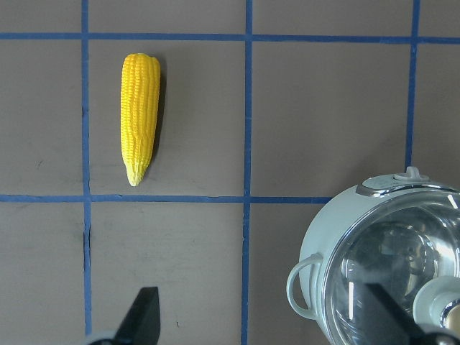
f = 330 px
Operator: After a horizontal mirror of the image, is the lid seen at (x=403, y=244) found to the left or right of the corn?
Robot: left
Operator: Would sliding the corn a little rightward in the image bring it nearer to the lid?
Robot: yes
